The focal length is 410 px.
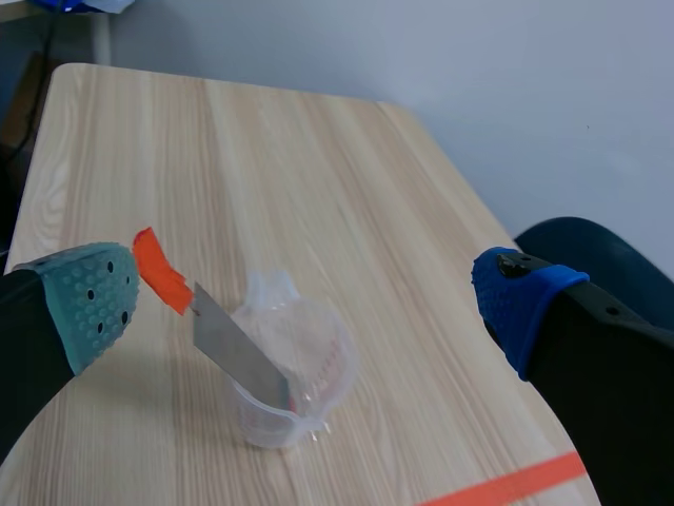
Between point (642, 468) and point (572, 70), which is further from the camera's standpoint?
point (572, 70)

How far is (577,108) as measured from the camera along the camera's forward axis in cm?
72.9

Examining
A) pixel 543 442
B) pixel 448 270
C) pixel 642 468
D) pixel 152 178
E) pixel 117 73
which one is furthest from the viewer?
pixel 117 73

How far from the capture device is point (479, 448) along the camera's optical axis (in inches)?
14.05

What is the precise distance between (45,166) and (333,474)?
16.69 inches

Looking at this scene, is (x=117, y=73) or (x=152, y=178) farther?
(x=117, y=73)

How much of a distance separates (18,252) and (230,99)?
1.262ft

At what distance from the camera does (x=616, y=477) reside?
72 mm

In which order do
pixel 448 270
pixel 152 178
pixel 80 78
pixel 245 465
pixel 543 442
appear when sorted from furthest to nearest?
pixel 80 78 → pixel 448 270 → pixel 152 178 → pixel 543 442 → pixel 245 465

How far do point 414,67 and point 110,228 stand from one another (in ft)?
1.963

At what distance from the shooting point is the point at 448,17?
0.698m

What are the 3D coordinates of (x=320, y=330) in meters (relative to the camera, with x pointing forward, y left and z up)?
(0.314, 0.017, -0.060)

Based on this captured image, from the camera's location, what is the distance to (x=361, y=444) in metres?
0.329

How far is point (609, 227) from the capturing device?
0.850 m

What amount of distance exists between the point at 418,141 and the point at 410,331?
416mm

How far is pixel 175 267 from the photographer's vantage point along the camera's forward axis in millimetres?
394

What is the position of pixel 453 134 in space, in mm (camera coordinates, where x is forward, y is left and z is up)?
(815, -218, 231)

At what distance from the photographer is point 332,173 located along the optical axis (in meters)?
0.582

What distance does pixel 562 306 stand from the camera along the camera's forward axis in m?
0.083

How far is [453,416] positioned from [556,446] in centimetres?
10.5

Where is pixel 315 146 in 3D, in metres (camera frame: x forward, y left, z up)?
(0.619, 0.042, 0.157)

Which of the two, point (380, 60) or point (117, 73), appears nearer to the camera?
point (117, 73)

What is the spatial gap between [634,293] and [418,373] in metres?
0.319
